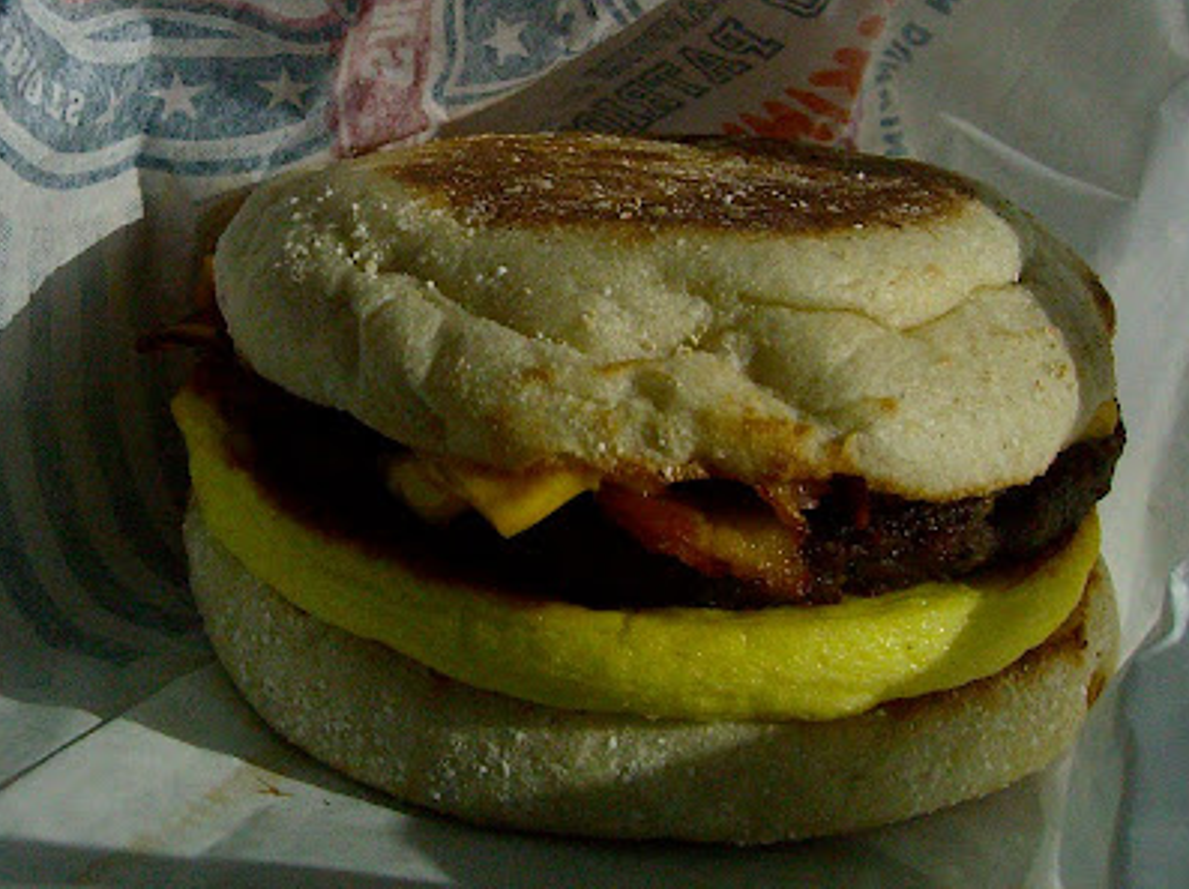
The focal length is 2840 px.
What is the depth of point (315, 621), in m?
0.305
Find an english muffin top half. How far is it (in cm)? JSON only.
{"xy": [675, 315], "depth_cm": 28.7}
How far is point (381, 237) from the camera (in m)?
0.304
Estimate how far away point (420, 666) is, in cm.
29.8
